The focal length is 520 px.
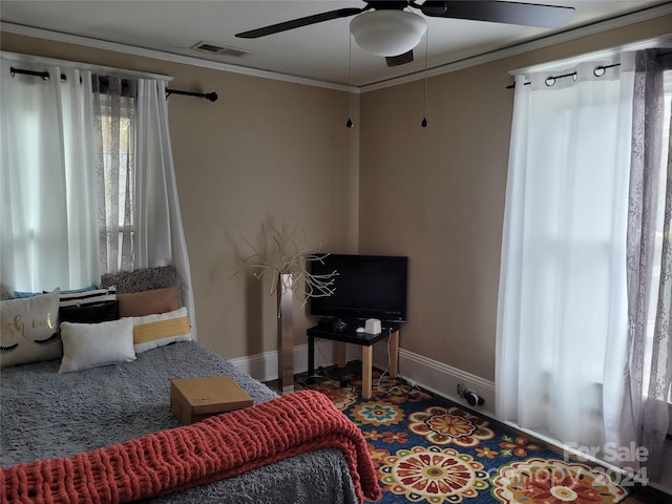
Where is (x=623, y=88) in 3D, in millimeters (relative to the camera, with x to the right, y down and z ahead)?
(1466, -834, 2635)

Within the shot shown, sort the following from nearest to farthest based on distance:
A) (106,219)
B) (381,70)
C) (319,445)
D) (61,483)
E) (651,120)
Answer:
1. (61,483)
2. (319,445)
3. (651,120)
4. (106,219)
5. (381,70)

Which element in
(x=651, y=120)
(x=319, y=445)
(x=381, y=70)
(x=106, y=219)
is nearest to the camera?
(x=319, y=445)

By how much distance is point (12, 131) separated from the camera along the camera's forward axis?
2.92 metres

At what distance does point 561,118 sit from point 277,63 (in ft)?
6.47

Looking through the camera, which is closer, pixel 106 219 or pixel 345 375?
pixel 106 219

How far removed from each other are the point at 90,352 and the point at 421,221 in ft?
8.01

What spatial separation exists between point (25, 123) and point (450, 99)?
2719mm

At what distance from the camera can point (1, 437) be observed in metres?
1.97

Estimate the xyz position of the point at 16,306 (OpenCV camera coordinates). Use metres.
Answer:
(-1.71, 0.29, 2.76)

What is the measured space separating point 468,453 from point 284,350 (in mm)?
1498

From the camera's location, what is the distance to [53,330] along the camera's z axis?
9.23 feet

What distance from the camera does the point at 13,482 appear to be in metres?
1.47

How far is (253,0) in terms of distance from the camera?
8.14ft

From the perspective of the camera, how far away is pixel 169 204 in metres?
3.46

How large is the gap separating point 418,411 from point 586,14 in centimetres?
261

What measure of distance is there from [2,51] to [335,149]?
2406 mm

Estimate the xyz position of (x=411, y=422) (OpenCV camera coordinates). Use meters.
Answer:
(0.50, 1.13, 3.41)

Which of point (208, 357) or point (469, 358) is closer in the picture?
point (208, 357)

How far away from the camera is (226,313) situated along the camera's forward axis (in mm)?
3902

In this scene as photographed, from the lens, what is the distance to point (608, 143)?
9.05 feet

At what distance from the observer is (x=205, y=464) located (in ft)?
5.25
